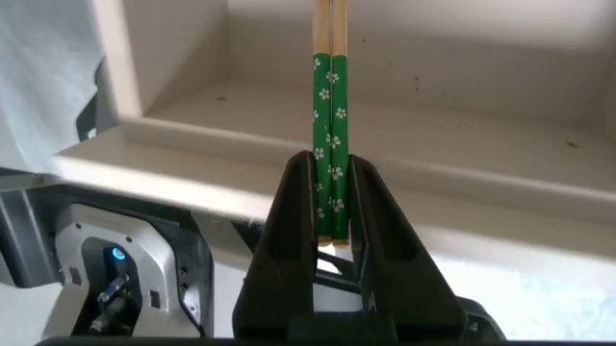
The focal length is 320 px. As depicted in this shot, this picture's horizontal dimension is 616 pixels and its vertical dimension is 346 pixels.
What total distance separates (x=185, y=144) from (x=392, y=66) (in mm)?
192

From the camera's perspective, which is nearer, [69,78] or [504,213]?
[504,213]

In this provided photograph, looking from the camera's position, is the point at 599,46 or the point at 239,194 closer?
the point at 239,194

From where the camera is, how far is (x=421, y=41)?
27.2 cm

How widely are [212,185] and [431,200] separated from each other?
0.118 m

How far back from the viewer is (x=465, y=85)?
0.917 feet

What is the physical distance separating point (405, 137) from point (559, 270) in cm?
10.9

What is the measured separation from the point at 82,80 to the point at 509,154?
0.921 metres

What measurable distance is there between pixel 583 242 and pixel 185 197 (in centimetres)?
20.2

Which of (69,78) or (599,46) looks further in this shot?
(69,78)

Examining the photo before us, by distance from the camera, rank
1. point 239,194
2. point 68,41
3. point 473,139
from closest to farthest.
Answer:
1. point 239,194
2. point 473,139
3. point 68,41

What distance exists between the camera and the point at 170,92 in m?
0.228

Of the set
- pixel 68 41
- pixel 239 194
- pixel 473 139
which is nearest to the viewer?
pixel 239 194

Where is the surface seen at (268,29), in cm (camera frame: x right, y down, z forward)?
(-3.6, -13.4, 29.3)

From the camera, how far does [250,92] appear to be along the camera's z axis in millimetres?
275

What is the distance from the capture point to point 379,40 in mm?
277

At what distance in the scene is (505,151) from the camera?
20.8 centimetres

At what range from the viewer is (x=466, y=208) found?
0.169m

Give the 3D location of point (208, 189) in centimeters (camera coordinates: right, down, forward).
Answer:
(-5.1, 0.9, 16.3)

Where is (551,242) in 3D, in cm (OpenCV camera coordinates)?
(11.7, 3.4, 15.0)

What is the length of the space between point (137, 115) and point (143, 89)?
0.017 m

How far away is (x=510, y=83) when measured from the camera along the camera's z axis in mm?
272

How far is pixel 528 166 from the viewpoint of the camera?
0.189 metres
